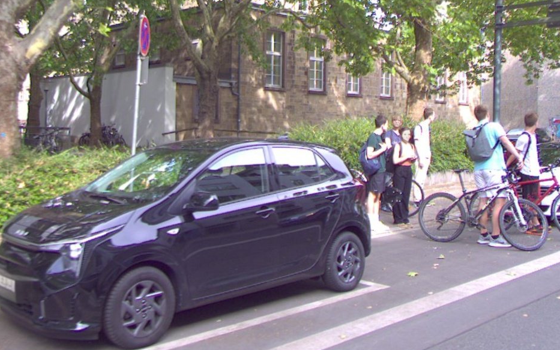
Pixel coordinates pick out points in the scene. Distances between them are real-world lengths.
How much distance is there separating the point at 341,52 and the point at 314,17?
3888mm

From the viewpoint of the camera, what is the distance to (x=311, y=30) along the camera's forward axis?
3433 cm

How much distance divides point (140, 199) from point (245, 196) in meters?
1.42

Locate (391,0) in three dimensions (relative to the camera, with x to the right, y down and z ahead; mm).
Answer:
(2725, -4118, 14604)

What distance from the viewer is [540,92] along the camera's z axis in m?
47.3

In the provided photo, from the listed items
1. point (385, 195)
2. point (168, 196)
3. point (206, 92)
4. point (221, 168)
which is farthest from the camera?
point (206, 92)

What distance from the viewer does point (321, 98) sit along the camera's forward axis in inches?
1393

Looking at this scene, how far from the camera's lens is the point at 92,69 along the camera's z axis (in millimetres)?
26274

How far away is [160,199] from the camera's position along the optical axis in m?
4.44

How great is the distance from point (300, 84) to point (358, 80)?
5974mm

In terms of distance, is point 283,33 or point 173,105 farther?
point 283,33

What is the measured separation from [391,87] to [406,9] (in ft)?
85.9

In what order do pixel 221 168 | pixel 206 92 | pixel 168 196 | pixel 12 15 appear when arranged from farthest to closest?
1. pixel 206 92
2. pixel 12 15
3. pixel 221 168
4. pixel 168 196

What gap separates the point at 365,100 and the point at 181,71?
12287mm

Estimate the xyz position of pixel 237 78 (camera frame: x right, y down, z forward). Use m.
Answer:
(-2.23, -4.84, 30.49)

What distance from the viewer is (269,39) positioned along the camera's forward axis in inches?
1268

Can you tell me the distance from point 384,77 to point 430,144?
28993 millimetres

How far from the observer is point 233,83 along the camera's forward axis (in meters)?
30.1

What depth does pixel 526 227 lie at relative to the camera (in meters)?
8.52

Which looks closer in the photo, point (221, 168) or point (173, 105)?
point (221, 168)

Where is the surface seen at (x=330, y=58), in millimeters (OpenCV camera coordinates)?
(2727, -6173, 32582)

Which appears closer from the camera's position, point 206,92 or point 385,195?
point 385,195

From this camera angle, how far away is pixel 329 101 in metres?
35.9
